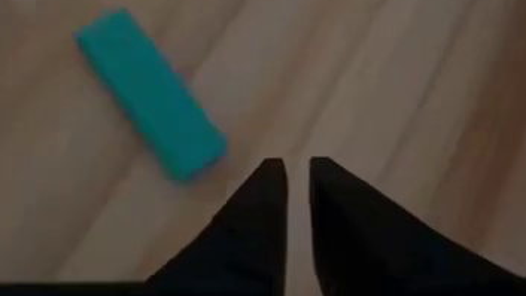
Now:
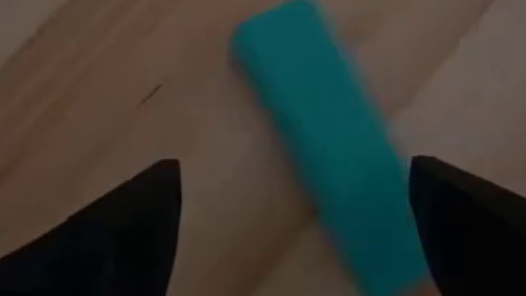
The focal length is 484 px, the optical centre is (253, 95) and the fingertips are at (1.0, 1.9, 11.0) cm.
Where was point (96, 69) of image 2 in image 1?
out of view
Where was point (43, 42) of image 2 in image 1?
out of view
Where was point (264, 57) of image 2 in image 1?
[97, 47]
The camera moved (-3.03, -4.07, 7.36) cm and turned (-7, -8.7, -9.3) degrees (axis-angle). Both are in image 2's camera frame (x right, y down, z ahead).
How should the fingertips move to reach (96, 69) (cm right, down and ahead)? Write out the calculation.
Match in image 1: out of view, so can't triangulate
Depth ≈ 13.2 cm
Right of the camera = (x - centre x) × depth / focal length = (96 - 253) × 13.2 / 484 = -4.3 cm
Down from the camera = (y - centre y) × depth / focal length = (69 - 95) × 13.2 / 484 = -0.7 cm
Offset = (right, down, depth) - fingertips = (-4.3, -0.7, 13.2) - (1.0, 1.9, 11.0) = (-5.3, -2.6, 2.2) cm
Between the fingers? no
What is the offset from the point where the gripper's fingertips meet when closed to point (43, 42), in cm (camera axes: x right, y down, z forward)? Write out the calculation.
Match in image 1: out of view, so can't triangulate
Depth ≈ 13.3 cm
Right of the camera = (x - centre x) × depth / focal length = (43 - 253) × 13.3 / 484 = -5.8 cm
Down from the camera = (y - centre y) × depth / focal length = (42 - 95) × 13.3 / 484 = -1.5 cm
Offset = (right, down, depth) - fingertips = (-5.8, -1.5, 13.3) - (1.0, 1.9, 11.0) = (-6.8, -3.4, 2.3) cm
Between the fingers? no
